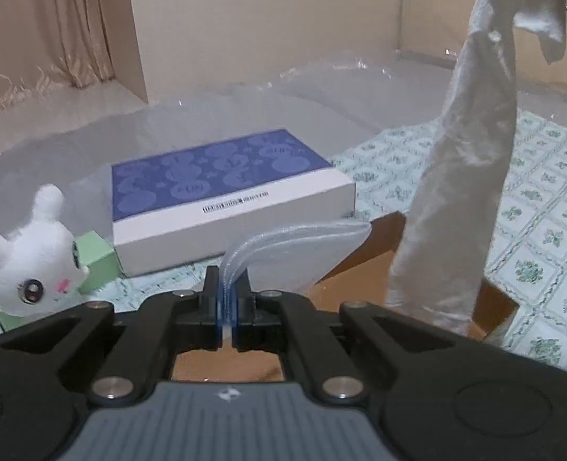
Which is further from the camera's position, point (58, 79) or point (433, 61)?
point (58, 79)

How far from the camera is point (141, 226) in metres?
0.512

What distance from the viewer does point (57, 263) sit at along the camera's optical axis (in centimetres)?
35.3

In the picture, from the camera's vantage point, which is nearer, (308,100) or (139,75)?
(308,100)

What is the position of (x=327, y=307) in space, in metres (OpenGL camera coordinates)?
(0.053, -0.091, -0.457)

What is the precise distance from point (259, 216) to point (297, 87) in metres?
0.782

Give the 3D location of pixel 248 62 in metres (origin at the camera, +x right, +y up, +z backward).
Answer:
(-0.118, 0.604, -1.324)

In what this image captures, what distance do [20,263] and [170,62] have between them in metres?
1.046

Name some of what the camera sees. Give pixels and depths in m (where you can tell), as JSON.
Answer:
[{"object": "blue patterned lid", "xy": [229, 183], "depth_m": 0.599}, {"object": "open cardboard box", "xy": [497, 304], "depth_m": 0.372}, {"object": "white sock", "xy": [466, 162]}, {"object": "clear plastic bag", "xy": [308, 252]}, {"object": "white plush rabbit", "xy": [29, 262], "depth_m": 0.325}, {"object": "green box", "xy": [100, 262], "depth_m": 0.483}]

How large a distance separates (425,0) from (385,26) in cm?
23.5

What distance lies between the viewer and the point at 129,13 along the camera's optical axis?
1.056 meters

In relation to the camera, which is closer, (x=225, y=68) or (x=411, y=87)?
(x=411, y=87)

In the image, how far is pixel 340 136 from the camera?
2.830 feet

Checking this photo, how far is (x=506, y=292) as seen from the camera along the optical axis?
448 millimetres

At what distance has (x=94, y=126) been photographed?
1.007 metres

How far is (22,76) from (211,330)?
1968 millimetres

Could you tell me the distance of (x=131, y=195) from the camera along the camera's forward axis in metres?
0.582

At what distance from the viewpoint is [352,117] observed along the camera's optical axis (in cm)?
95.1
